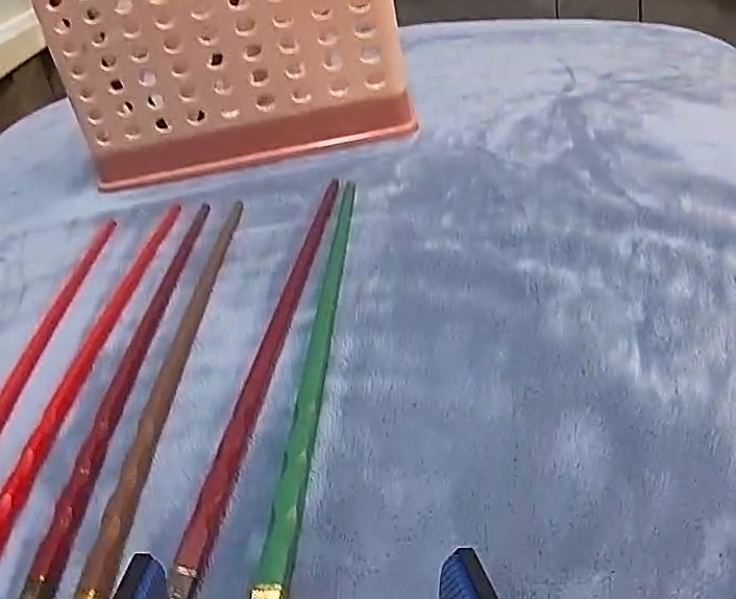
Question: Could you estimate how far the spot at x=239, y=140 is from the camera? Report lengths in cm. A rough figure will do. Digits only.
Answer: 33

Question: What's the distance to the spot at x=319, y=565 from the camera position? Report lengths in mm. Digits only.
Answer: 145

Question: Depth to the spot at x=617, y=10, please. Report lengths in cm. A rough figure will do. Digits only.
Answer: 76

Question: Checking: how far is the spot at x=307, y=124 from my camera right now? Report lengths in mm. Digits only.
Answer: 332

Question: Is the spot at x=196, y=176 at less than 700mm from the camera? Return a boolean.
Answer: True

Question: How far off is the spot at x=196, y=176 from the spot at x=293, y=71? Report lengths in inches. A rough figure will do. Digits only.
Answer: 3

